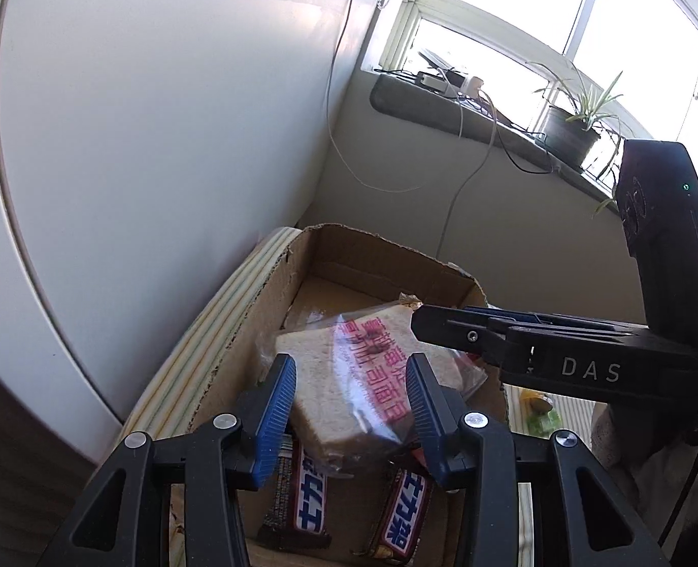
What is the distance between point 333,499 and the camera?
6.22 inches

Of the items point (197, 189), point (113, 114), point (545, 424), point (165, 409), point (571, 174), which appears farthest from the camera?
point (571, 174)

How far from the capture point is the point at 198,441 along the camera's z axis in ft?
0.221

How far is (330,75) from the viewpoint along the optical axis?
393 mm

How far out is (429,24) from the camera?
959 mm

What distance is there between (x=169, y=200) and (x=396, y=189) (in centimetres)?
54.9

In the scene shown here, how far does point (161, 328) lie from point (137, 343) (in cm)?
3.4

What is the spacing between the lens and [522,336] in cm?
9.0

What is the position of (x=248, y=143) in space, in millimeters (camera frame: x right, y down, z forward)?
(-93, -128, 256)

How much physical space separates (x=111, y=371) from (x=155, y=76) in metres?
0.175

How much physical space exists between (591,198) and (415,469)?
724 millimetres

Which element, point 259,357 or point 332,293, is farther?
point 332,293

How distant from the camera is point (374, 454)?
6.23 inches

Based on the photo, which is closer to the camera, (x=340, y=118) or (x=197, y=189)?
(x=197, y=189)

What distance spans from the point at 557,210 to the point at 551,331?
2.205 feet

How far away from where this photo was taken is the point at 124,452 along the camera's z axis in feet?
0.188

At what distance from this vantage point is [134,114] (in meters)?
0.107

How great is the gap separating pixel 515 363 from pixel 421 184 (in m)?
0.602

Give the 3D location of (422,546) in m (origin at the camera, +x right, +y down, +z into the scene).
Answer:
(0.046, 0.168, 0.143)

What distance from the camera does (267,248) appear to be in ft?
1.101

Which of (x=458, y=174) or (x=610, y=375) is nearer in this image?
(x=610, y=375)

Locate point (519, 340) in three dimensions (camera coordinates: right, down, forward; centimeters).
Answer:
(5.5, 1.9, 9.0)

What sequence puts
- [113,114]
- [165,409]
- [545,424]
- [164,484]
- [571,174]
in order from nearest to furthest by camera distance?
[164,484]
[113,114]
[165,409]
[545,424]
[571,174]
